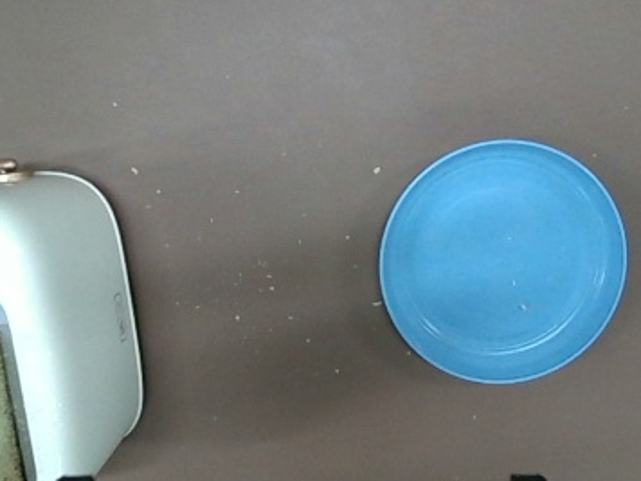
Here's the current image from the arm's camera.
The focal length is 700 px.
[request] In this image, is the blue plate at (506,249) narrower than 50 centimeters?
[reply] Yes.
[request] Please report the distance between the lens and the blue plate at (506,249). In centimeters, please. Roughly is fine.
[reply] 57 centimeters.
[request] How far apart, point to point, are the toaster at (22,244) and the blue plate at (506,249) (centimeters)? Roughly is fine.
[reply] 36 centimeters.
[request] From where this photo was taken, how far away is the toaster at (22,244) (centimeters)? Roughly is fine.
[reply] 42 centimeters.
